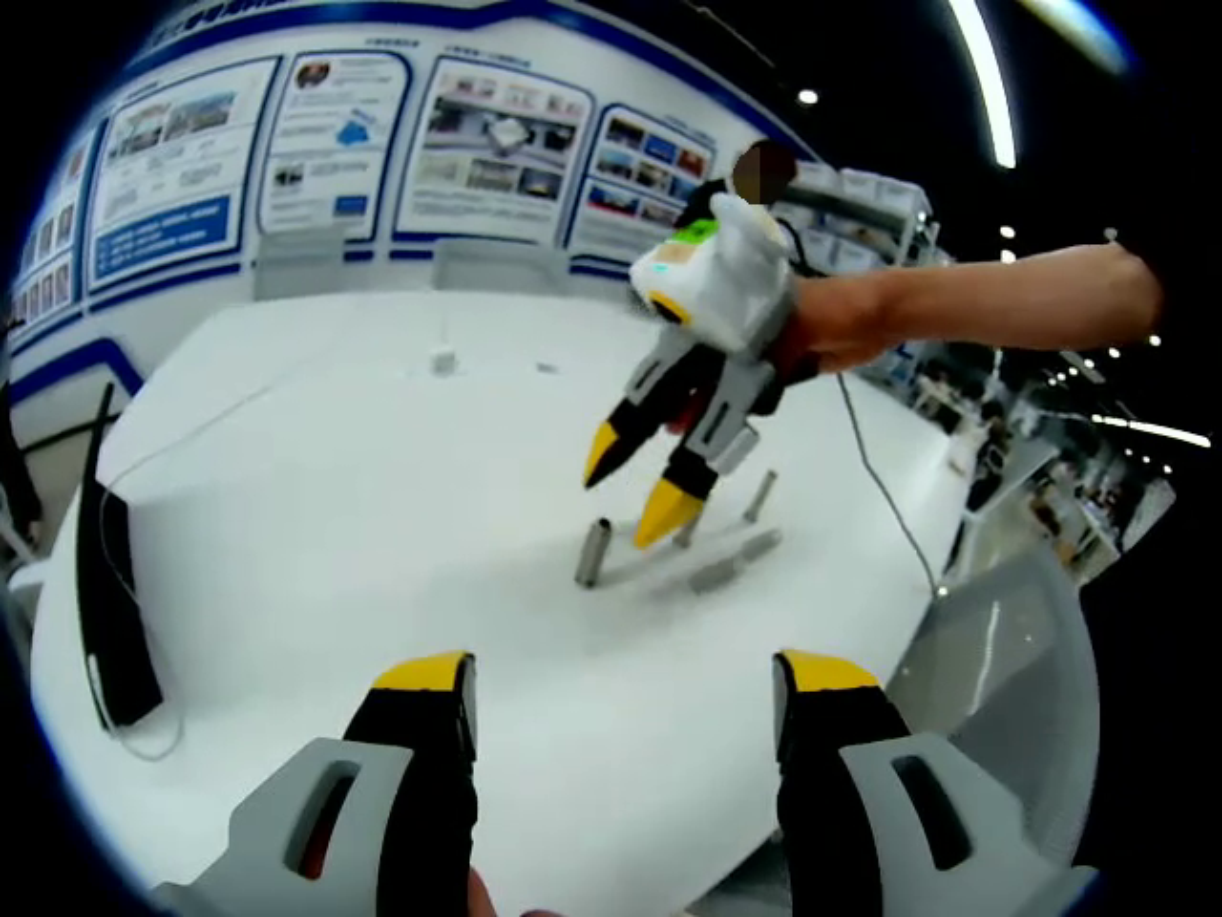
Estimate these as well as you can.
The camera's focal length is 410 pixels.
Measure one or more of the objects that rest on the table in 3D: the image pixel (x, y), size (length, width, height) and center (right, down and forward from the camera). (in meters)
- gray metal cylinder: [594, 549], [0.014, 0.013, 0.057], [-0.013, 0.066, 0.267] m

